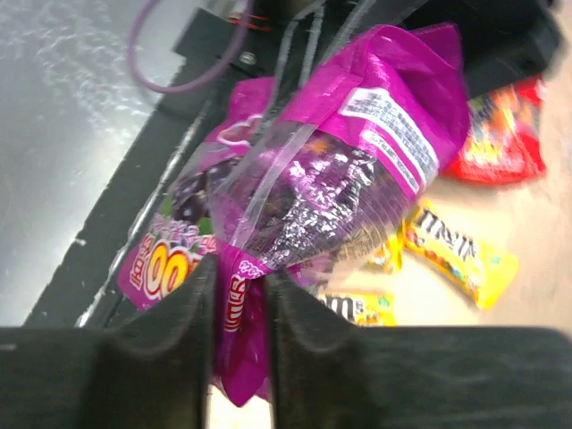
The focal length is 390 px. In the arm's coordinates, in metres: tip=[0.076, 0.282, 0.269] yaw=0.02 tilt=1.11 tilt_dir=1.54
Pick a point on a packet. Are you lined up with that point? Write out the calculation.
Packet: at (478, 265)
Going straight down, the gripper lands at: (240, 260)
Offset right in the picture ≈ 0.279 m
Offset up in the picture ≈ 0.023 m
Picture right, in the arm's axes = (cos(yaw), sin(yaw)) = (cos(0.02), sin(0.02)) = (1.000, 0.020)
Picture up, in the arm's axes = (-sin(yaw), cos(yaw)) = (-0.020, 1.000)
Move = offset right × picture right + offset up × picture up = 0.279 × (1.000, 0.020) + 0.023 × (-0.020, 1.000) = (0.279, 0.029) m
Target = tip + move = (0.076, 0.282) + (0.279, 0.029) = (0.355, 0.311) m
Distance to move = √(0.279² + 0.029²) = 0.281 m
Lined up (within 0.02 m)? 0.281 ≥ 0.02, so no
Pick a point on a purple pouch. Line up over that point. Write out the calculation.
Purple pouch: at (323, 188)
Going straight down, the gripper lands at: (240, 260)
Offset right in the picture ≈ 0.025 m
Offset up in the picture ≈ 0.021 m
Picture right, in the arm's axes = (cos(yaw), sin(yaw)) = (cos(0.02), sin(0.02)) = (1.000, 0.020)
Picture up, in the arm's axes = (-sin(yaw), cos(yaw)) = (-0.020, 1.000)
Move = offset right × picture right + offset up × picture up = 0.025 × (1.000, 0.020) + 0.021 × (-0.020, 1.000) = (0.025, 0.022) m
Target = tip + move = (0.076, 0.282) + (0.025, 0.022) = (0.101, 0.304) m
Distance to move = √(0.025² + 0.022²) = 0.033 m
Lined up before the move (within 0.02 m)? 0.033 ≥ 0.02, so no
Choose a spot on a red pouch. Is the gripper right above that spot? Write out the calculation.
Red pouch: at (499, 160)
Going straight down, the gripper lands at: (240, 260)
Offset right in the picture ≈ 0.288 m
Offset up in the picture ≈ 0.130 m
Picture right, in the arm's axes = (cos(yaw), sin(yaw)) = (cos(0.02), sin(0.02)) = (1.000, 0.020)
Picture up, in the arm's axes = (-sin(yaw), cos(yaw)) = (-0.020, 1.000)
Move = offset right × picture right + offset up × picture up = 0.288 × (1.000, 0.020) + 0.130 × (-0.020, 1.000) = (0.285, 0.136) m
Target = tip + move = (0.076, 0.282) + (0.285, 0.136) = (0.361, 0.418) m
Distance to move = √(0.285² + 0.136²) = 0.316 m
Lined up (within 0.02 m)? 0.316 ≥ 0.02, so no
